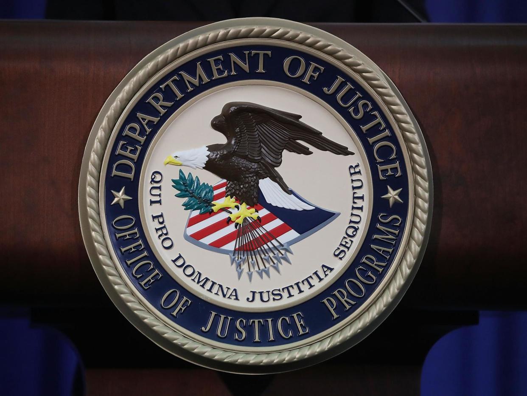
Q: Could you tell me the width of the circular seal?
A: 37.5 cm.
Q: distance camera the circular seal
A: 112.8 cm.
